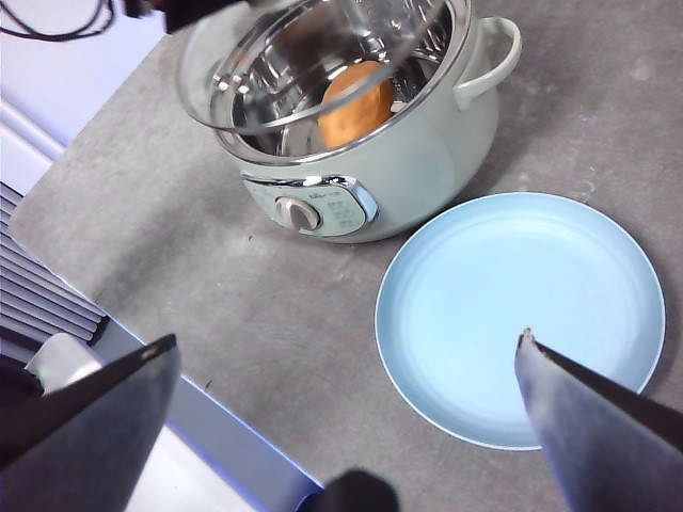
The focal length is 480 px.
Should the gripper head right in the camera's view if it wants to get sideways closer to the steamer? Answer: yes
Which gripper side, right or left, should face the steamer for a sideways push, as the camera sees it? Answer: right
